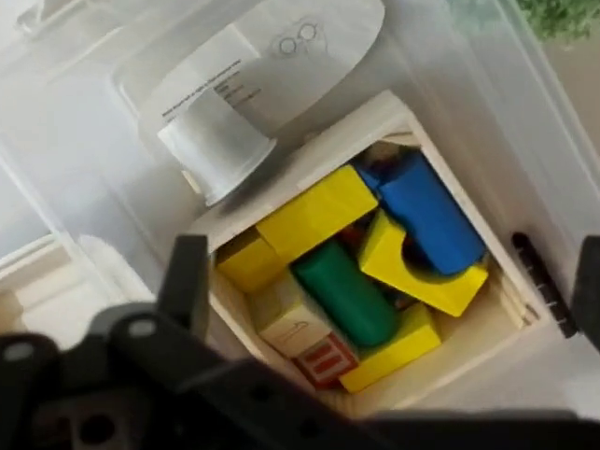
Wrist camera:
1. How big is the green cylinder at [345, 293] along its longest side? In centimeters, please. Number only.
7
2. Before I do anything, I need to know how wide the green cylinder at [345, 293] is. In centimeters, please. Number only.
3
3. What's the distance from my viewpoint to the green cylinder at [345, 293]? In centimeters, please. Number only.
37
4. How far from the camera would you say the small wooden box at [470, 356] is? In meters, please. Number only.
0.36
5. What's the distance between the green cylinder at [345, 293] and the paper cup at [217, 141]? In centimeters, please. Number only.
11
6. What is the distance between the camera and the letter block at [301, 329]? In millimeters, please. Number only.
361
